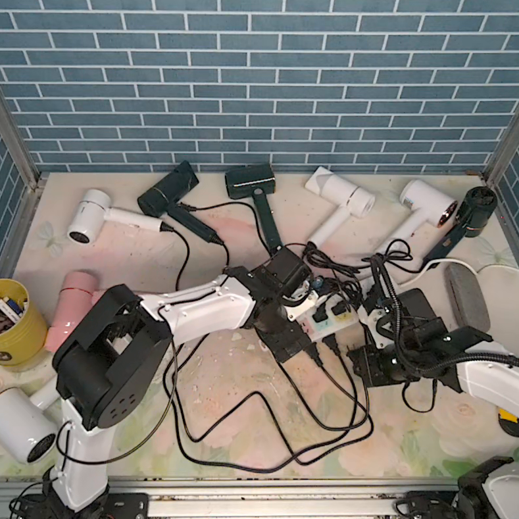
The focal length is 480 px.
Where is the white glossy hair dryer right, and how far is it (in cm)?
(425, 202), 112.5 cm
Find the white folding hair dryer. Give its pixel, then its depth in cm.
(352, 200), 111.3 cm
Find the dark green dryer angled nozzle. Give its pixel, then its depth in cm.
(162, 198), 111.5 cm
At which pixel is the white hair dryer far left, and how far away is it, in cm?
(95, 208), 109.3 cm
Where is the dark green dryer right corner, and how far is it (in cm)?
(471, 216), 106.8 cm
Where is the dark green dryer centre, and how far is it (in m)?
(257, 181), 1.141 m
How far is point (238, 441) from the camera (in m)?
0.829
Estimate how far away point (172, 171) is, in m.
1.184
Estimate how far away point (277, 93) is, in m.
1.078
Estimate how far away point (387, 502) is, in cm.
78.7
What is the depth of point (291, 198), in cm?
118.2
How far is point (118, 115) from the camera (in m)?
1.129
